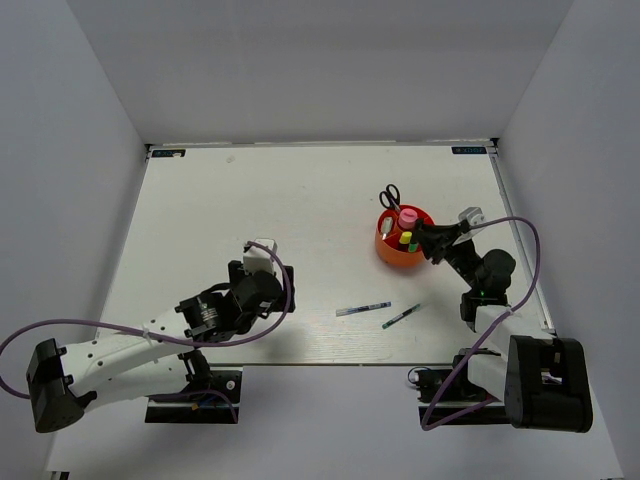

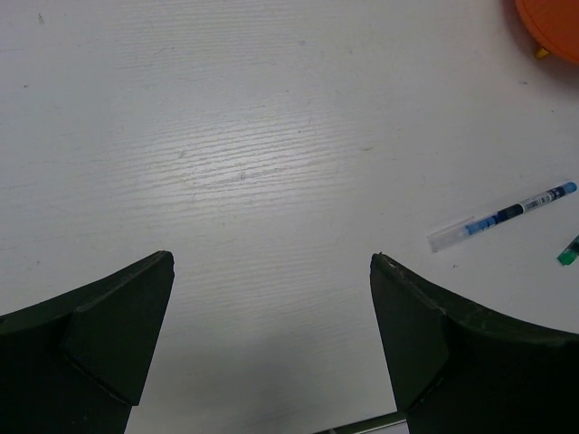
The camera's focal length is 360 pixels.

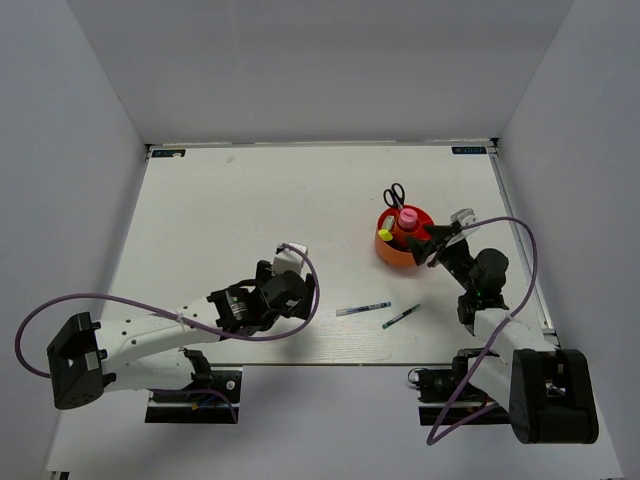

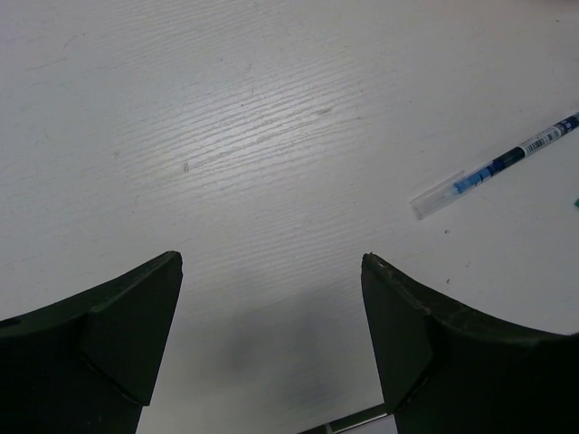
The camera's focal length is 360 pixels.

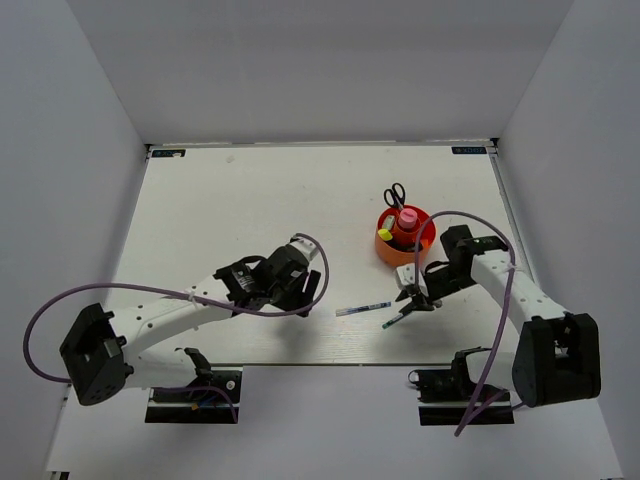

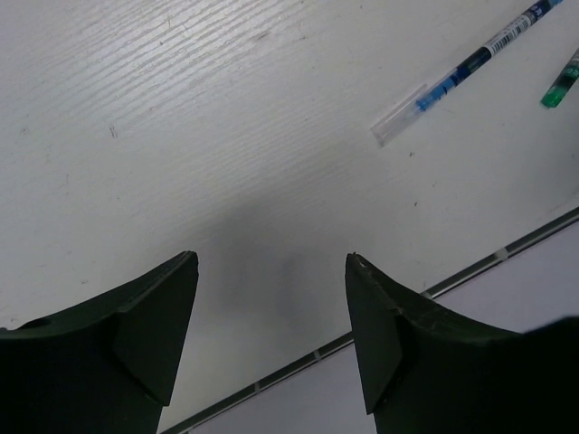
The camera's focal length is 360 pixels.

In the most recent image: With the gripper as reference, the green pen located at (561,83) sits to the right.
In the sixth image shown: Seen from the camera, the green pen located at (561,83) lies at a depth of 23.0 cm.
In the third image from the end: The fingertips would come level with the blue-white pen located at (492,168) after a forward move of 10.0 cm.
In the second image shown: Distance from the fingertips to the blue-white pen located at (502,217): 23.5 cm.
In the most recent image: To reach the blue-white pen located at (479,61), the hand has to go right.
